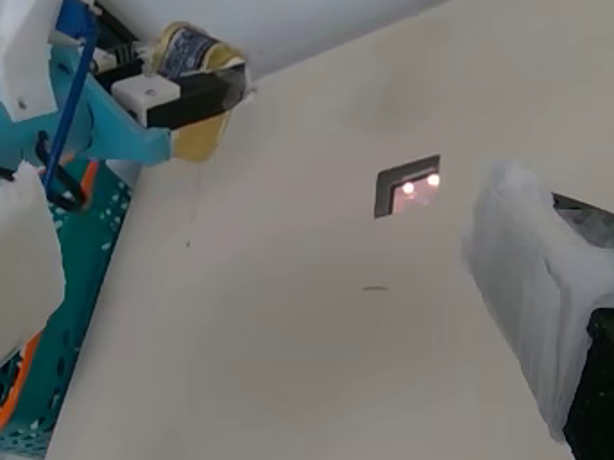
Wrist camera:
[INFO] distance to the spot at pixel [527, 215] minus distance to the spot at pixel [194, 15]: -72.9 cm.
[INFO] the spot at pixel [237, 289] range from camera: 66.8 cm.
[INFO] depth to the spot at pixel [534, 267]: 9.7 cm.
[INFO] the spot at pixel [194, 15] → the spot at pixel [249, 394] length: 46.7 cm.
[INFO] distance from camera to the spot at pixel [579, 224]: 9.9 cm.
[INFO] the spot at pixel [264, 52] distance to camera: 86.4 cm.
